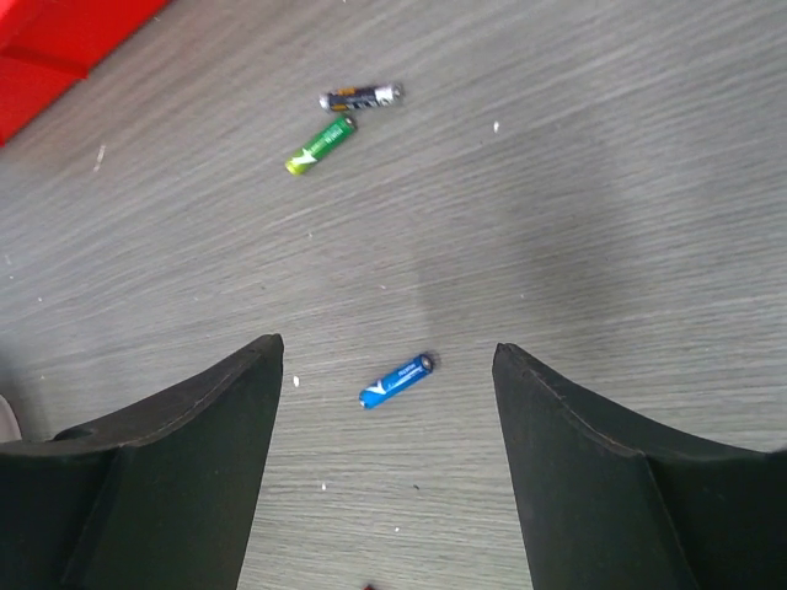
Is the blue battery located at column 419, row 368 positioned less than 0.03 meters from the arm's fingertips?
no
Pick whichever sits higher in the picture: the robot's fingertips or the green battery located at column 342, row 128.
the green battery located at column 342, row 128
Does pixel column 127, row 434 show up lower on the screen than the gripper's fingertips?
yes
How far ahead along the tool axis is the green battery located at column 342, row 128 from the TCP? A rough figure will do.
about 0.13 meters
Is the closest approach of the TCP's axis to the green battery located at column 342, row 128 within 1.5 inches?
yes
